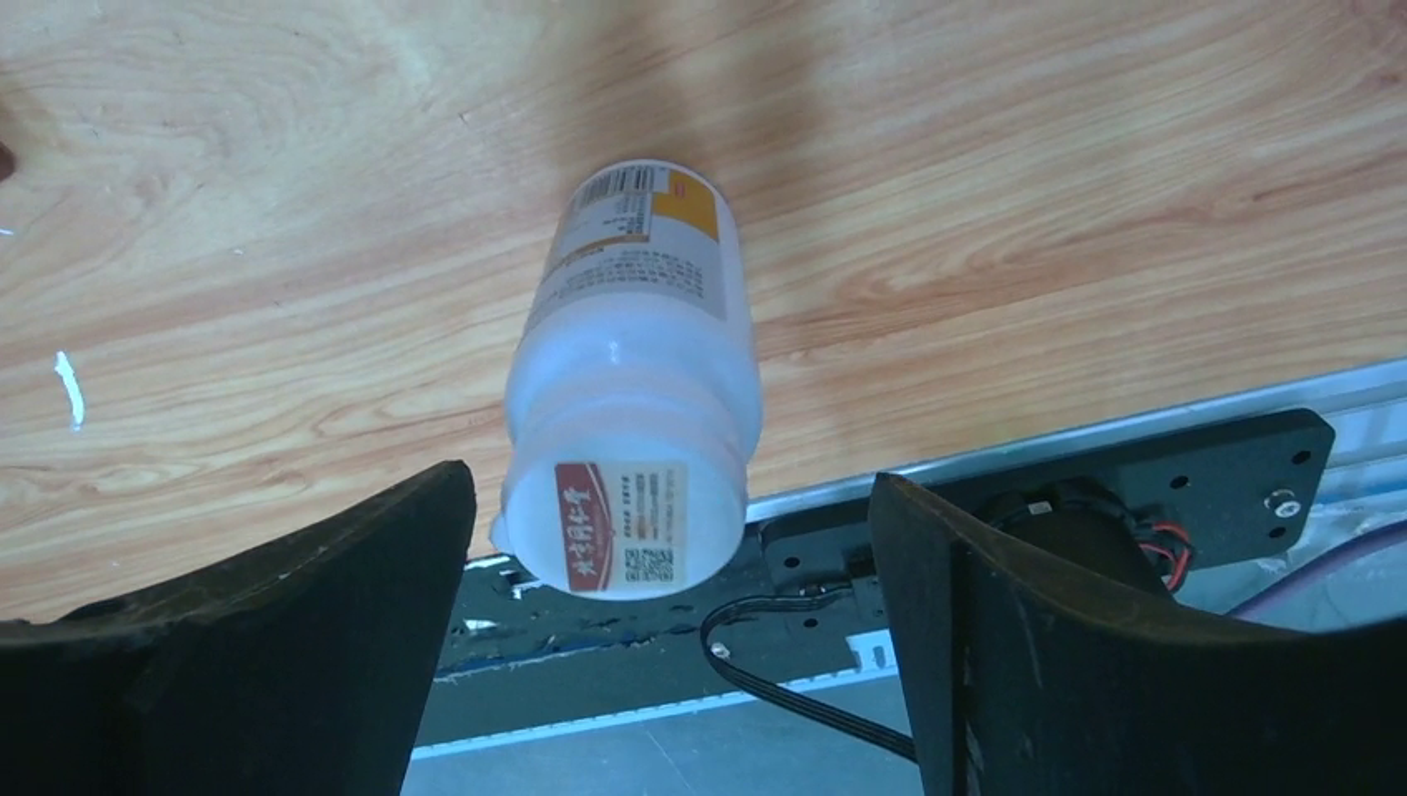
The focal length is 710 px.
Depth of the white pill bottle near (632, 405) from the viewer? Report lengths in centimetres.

It's about 11.1 cm away.

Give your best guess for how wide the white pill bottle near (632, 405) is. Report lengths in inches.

About 1.8 in across.

